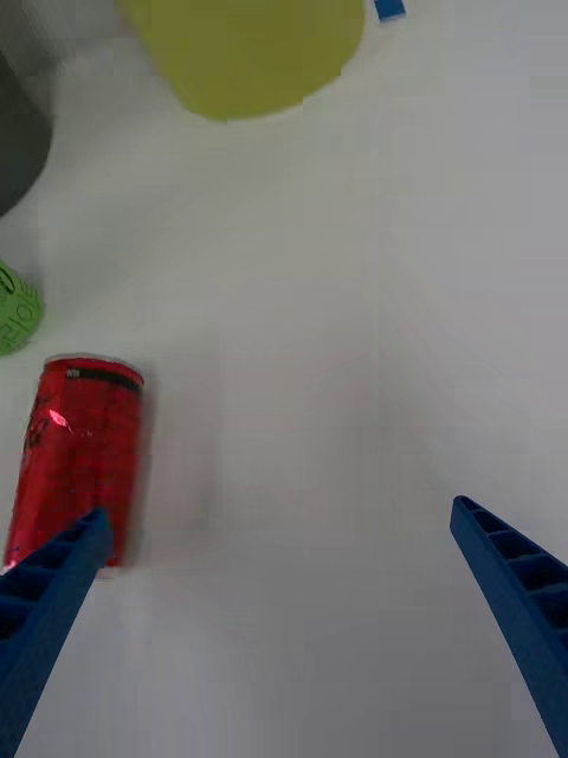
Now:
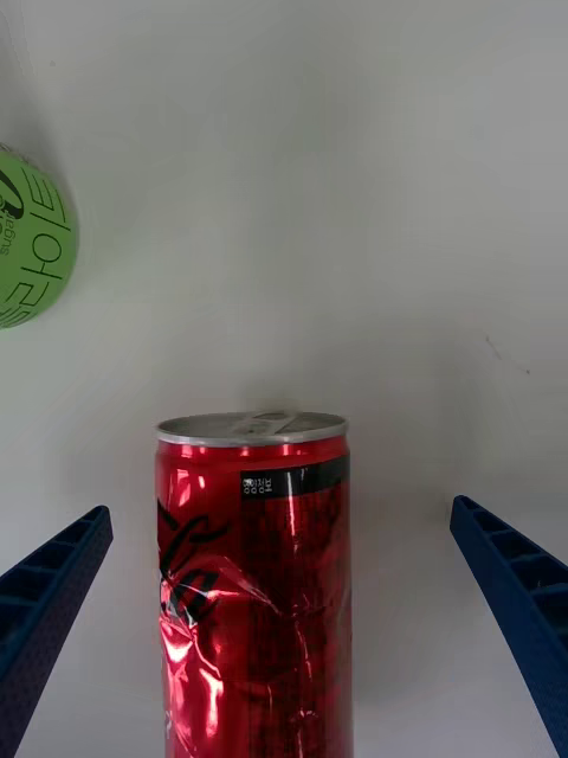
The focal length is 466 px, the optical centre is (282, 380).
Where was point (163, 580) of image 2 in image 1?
[28, 432]
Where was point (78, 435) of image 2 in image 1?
[21, 414]
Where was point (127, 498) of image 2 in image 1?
hidden
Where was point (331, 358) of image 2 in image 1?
[155, 358]
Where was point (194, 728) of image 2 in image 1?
[22, 500]
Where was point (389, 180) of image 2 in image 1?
[190, 274]
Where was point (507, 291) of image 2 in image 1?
[239, 317]
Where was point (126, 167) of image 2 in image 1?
[73, 280]
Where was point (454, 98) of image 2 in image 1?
[220, 239]
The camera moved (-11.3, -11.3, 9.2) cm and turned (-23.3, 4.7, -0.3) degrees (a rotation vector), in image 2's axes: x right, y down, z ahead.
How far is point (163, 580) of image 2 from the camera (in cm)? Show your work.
Match in image 1: (28, 432)
Lens distortion: small
Without the rotation = (28, 432) rotated by (23.3, -4.7, 0.3) degrees = (-36, 234)
Shift in y = 234 - 580 = -346 px
Pixels from centre = 234 - 380 = -146 px
Depth = (focal length · move down - pixels from centre · move ahead) / shift = (466 · (-11.3) - (-146) · 9.2) / (-346) = (-5265.8 - (-1343.2)) / (-346) = -3922.6 / (-346) = 11.3 cm
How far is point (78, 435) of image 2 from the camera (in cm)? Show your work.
Match in image 1: (21, 414)
Lens distortion: small
Without the rotation = (21, 414) rotated by (23.3, -4.7, 0.3) degrees = (-49, 213)
Shift in y = 213 - 435 = -222 px
Pixels from centre = 213 - 380 = -167 px
Depth = (focal length · move down - pixels from centre · move ahead) / shift = (466 · (-11.3) - (-167) · 9.2) / (-222) = (-5265.8 - (-1536.4)) / (-222) = -3729.4 / (-222) = 16.8 cm
